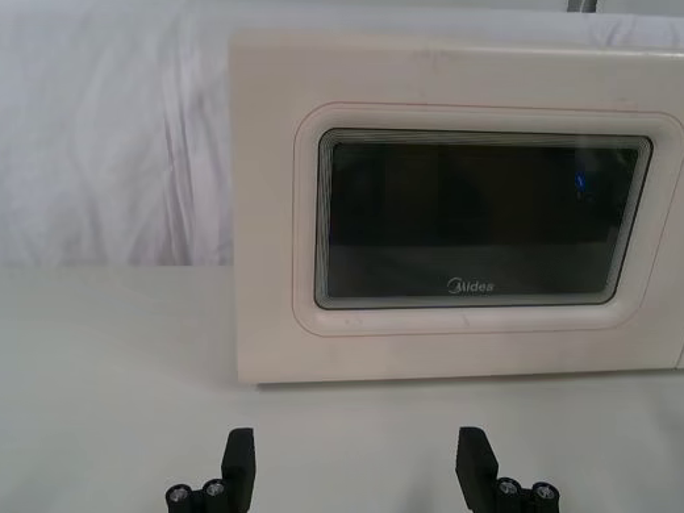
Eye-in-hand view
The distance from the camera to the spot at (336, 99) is 12.2 inches.
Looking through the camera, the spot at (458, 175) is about 13.6 inches away.
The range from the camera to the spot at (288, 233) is 13.3 inches.
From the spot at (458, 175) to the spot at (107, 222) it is 19.5 inches.
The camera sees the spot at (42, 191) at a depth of 25.0 inches.
